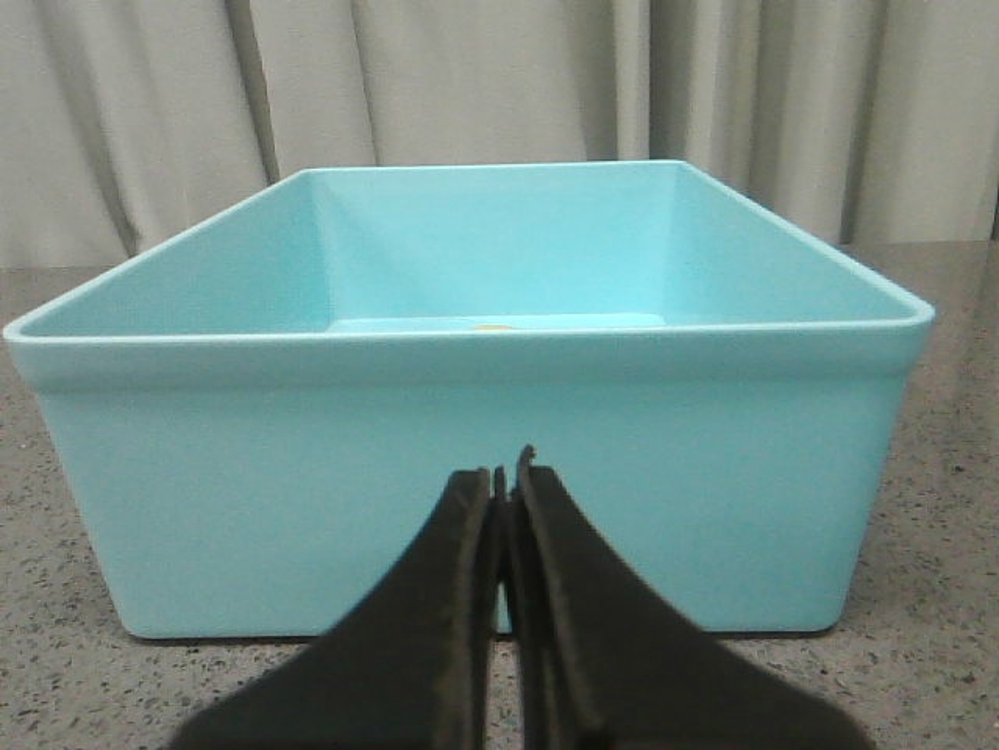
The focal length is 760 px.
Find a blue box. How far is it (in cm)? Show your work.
Pixel: (266, 394)
Edge pixels: (40, 403), (902, 394)
Apparent span = √((902 − 40)² + (403 − 394)²) = 862 px
True span ≈ 21.8 cm
Distance = focal length × true span / apparent span = 760 × 21.8 / 862 = 19.2 cm
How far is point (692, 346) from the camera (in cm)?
18.7
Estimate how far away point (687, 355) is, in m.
0.19
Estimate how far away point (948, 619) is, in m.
0.23
